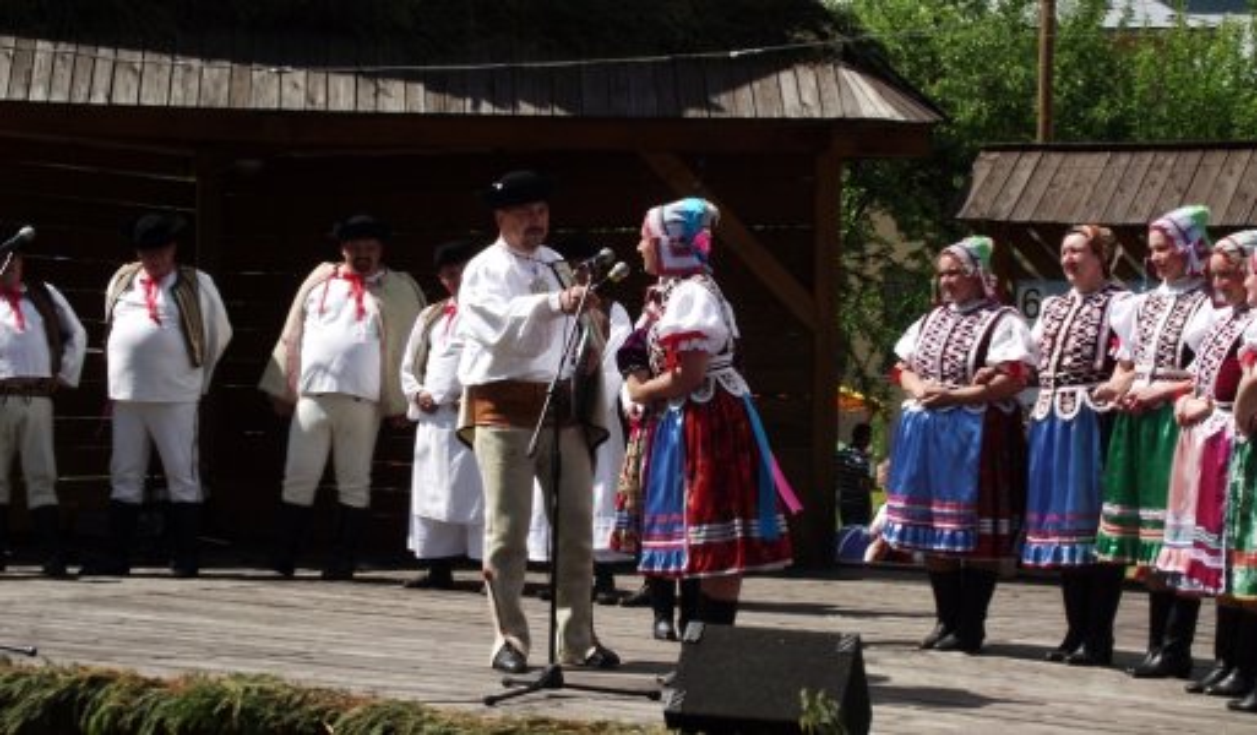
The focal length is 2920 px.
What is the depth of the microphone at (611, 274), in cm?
808.6
